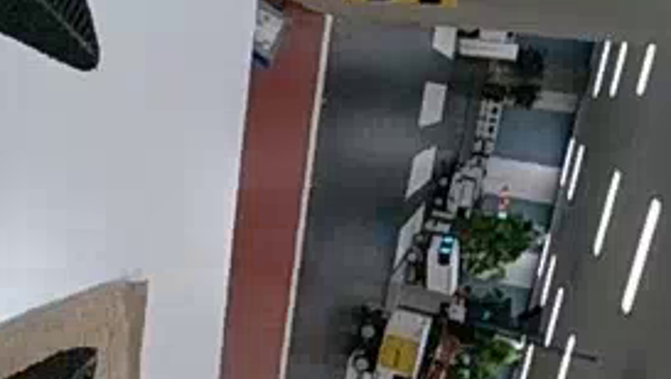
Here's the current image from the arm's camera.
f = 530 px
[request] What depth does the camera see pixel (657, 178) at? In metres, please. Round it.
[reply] Estimated at 6.13 metres.
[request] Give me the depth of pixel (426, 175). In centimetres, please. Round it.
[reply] Somewhere near 802 centimetres.
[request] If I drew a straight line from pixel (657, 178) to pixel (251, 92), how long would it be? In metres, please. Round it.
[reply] roughly 5.51 metres
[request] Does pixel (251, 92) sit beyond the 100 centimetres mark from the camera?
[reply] Yes.
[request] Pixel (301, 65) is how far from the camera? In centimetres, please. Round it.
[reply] 282 centimetres from the camera.
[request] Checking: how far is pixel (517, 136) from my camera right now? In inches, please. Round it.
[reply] It's about 532 inches away.
